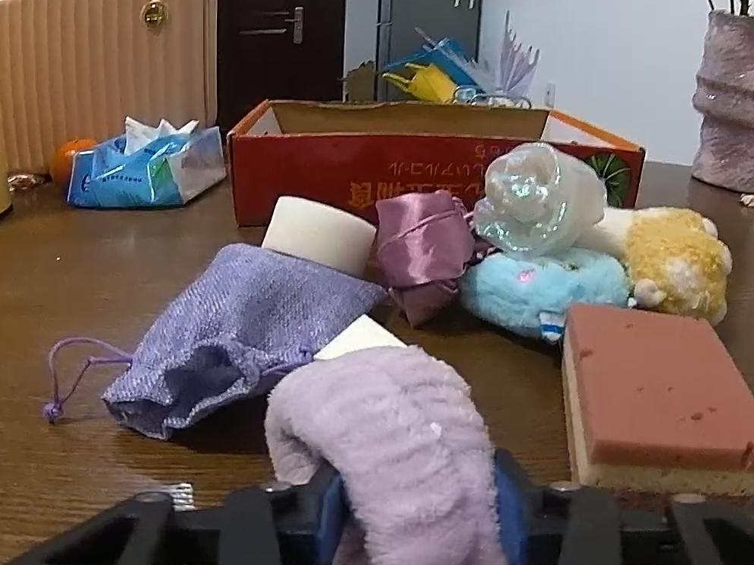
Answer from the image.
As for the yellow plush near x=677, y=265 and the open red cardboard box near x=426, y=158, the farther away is the open red cardboard box.
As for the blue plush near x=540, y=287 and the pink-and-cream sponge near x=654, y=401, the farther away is the blue plush.
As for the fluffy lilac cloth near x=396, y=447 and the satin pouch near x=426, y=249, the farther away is the satin pouch.
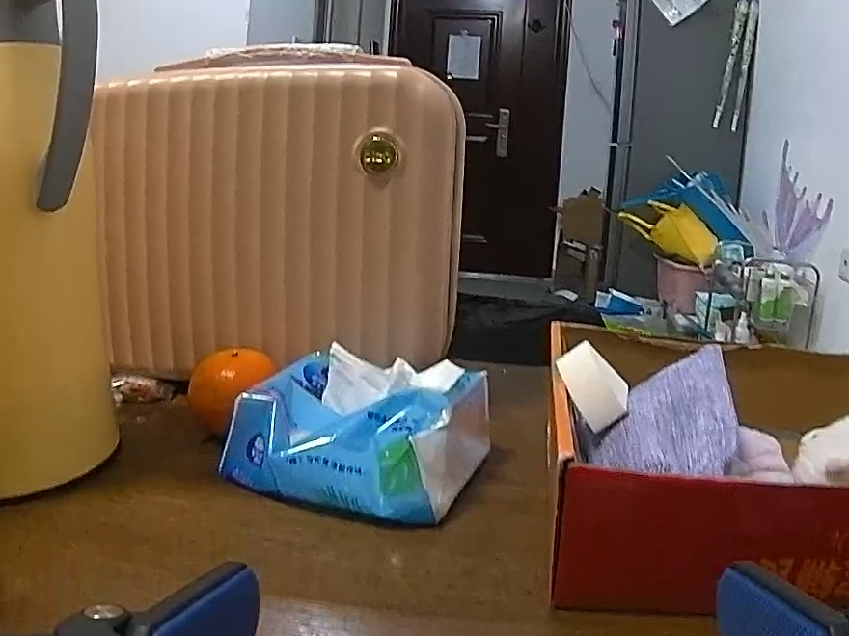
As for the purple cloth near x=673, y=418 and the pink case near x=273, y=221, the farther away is the pink case.
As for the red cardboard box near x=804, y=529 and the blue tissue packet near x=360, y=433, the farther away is the blue tissue packet.
